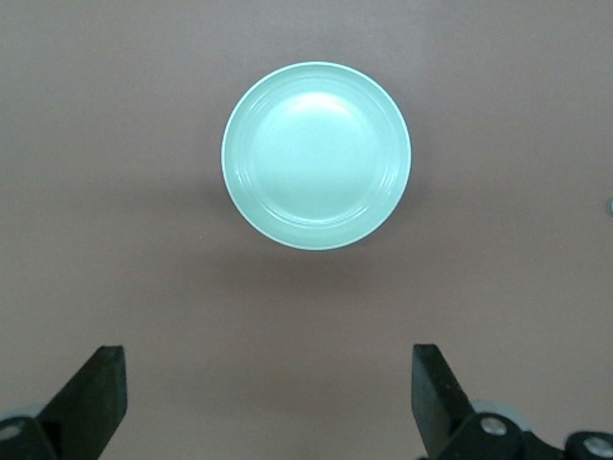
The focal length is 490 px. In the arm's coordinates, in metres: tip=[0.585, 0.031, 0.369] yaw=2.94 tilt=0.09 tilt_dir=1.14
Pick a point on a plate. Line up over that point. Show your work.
Plate: pixel (317, 143)
Spot straight below the gripper: (297, 169)
Error right in the image ≈ 0.022 m
Error up in the image ≈ 0.027 m
Image right, in the arm's axes = (cos(yaw), sin(yaw)) = (cos(2.94), sin(2.94)) = (-0.980, 0.200)
Image up, in the arm's axes = (-sin(yaw), cos(yaw)) = (-0.200, -0.980)
Move = error right × image right + error up × image up = 0.022 × (-0.980, 0.200) + 0.027 × (-0.200, -0.980) = (-0.027, -0.022) m
Target = tip + move = (0.585, 0.031) + (-0.027, -0.022) = (0.558, 0.009) m
Distance to move = √((-0.027)² + (-0.022)²) = 0.035 m
Lined up already (within 0.02 m)? 0.035 ≥ 0.02, so no
